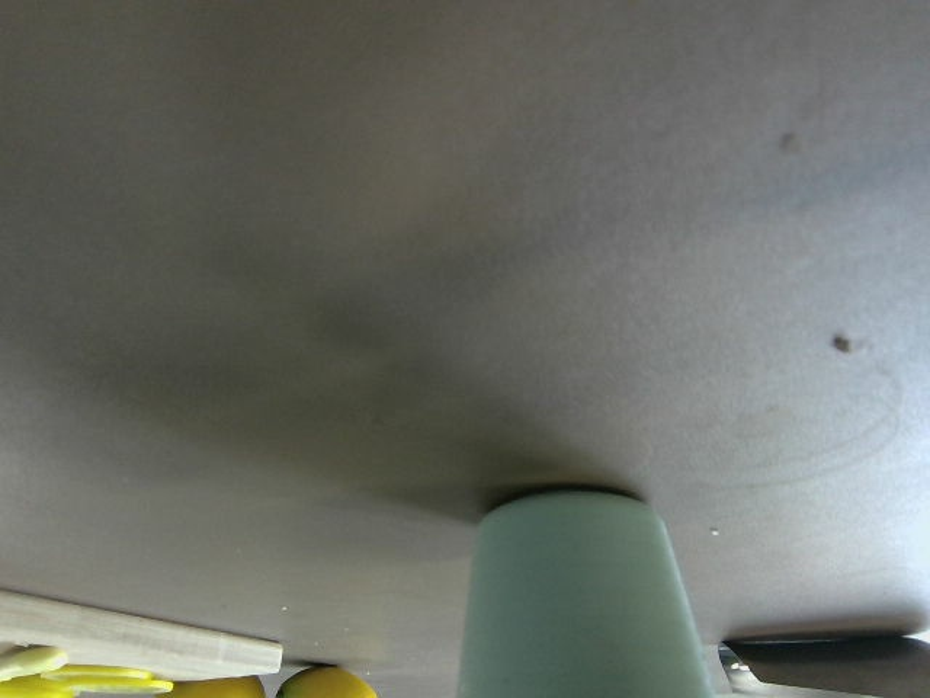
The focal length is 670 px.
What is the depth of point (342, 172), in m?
0.088
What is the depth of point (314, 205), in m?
0.093
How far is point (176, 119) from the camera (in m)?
0.081
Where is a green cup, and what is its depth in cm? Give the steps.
Position in the image: (573, 596)
Edge pixels: (468, 594), (686, 594)
Apparent span = 686 - 468 = 218 px
Real span ≈ 5.6 cm
Depth = focal length · real span / apparent span = 670 · 5.6 / 218 = 17.2 cm
